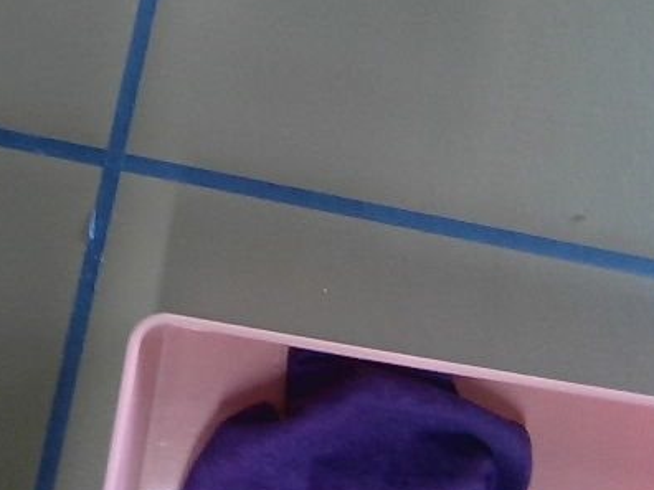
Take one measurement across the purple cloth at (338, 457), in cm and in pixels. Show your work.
True span ≈ 17.3 cm
Opposite edges: (199, 457), (530, 457)
Apparent span = 530 − 199 = 331 px
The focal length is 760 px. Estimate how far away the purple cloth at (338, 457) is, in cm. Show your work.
Distance from the camera = focal length × true span ÷ apparent span = 760 × 17.3 ÷ 331 = 39.7 cm
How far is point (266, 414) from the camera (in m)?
0.398
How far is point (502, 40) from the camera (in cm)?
44.5
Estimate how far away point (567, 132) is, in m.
0.441
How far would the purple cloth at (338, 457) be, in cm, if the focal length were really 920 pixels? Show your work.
Distance from the camera = focal length × true span ÷ apparent span = 920 × 17.3 ÷ 331 = 48.1 cm
